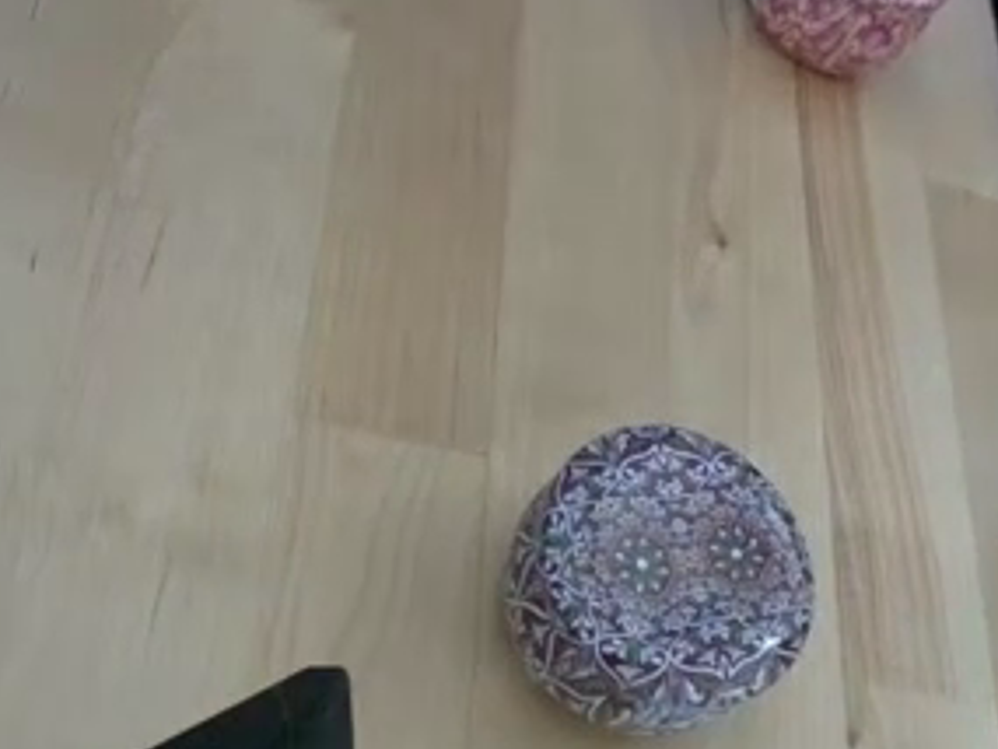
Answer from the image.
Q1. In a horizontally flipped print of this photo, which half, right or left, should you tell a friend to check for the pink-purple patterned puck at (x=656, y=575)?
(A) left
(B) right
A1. (A) left

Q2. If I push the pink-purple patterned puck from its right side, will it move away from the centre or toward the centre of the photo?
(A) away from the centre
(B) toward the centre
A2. (B) toward the centre

